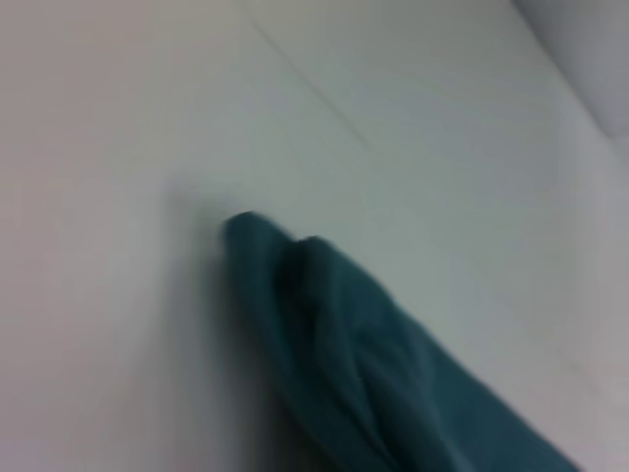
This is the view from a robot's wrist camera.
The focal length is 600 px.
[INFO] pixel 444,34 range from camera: 24.1 inches
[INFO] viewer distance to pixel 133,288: 8.5 inches
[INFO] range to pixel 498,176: 22.4 inches
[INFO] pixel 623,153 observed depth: 39.4 inches
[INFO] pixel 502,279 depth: 18.9 inches
